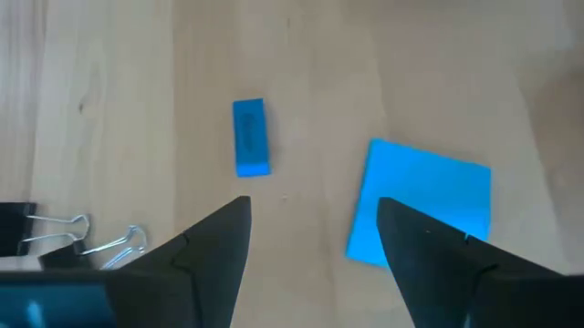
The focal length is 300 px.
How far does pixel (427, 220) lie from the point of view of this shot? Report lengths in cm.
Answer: 8.2 cm
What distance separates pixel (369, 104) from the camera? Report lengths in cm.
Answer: 19.6 cm
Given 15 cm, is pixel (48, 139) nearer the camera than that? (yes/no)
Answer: no
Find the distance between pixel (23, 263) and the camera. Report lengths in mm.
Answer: 178 mm
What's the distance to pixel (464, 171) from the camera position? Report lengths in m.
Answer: 0.180 m
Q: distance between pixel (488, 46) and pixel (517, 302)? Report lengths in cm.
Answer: 21.1 cm
